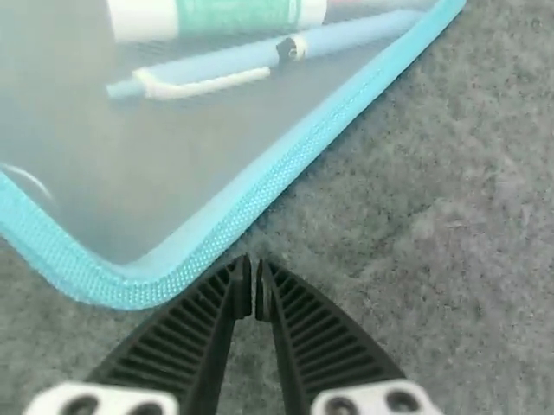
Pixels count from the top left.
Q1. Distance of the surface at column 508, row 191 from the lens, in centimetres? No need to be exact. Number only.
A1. 19

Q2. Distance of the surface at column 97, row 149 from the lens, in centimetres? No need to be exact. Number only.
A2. 14

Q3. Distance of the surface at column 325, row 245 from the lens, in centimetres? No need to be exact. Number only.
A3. 16

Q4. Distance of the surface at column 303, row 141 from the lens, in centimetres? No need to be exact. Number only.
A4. 16

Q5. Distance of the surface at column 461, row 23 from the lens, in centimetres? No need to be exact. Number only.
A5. 20

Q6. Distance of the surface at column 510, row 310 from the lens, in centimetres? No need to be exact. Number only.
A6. 17

